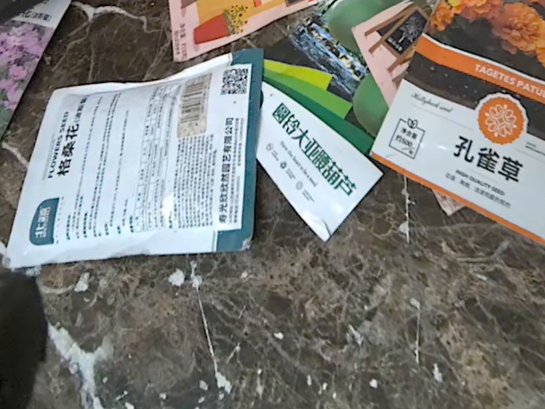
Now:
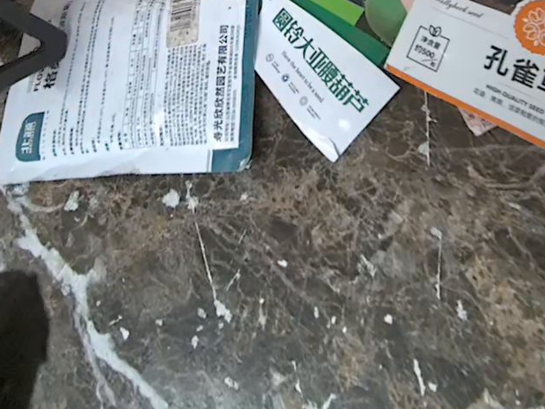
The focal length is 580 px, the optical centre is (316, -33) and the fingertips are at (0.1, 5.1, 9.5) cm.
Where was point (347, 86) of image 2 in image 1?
[338, 172]
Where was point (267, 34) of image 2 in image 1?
[268, 126]
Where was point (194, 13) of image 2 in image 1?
[202, 107]
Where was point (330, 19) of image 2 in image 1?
[323, 113]
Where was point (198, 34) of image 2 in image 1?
[206, 125]
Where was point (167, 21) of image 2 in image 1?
[178, 113]
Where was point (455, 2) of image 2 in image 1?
[429, 98]
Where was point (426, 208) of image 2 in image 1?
[406, 281]
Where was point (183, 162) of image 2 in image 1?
[190, 243]
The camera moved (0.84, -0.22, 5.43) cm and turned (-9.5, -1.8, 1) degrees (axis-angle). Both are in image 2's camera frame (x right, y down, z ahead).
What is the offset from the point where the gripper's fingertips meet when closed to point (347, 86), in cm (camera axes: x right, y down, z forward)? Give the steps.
In image 1: (338, 172)
Lens distortion: small, but non-square pixels can throw off triangulation
Depth by eye ~ 27.0 cm
Right of the camera ~ 1.5 cm
Down from the camera ~ 5.2 cm
From the fingertips = (right, down, depth) - fingertips = (1.5, 5.2, 27.0) - (0.1, 5.1, 9.5) = (1.4, 0.1, 17.5) cm
Would the fingertips close on that exact spot? no
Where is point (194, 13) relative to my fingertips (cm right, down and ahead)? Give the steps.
In image 1: (202, 107)
Lens distortion: small
Without the rotation = (202, 107) rotated by (9.5, 1.8, -1) degrees = (225, 10)
Disparity in x = 225 - 194 = 31 px
Pixels from centre = 225 - 316 = -91 px
Depth = (focal length * move right - pixels from centre * move ahead) / disparity = (580 * 0.84 - (-91) * 5.43) / 31 = (487.2 - (-494.13)) / 31 = 981.33 / 31 = 31.7 cm
Right of the camera ~ -6.7 cm
Down from the camera ~ 2.3 cm
From the fingertips = (right, down, depth) - fingertips = (-6.7, 2.3, 31.7) - (0.1, 5.1, 9.5) = (-6.8, -2.8, 22.2) cm
Would the fingertips close on that exact spot? no
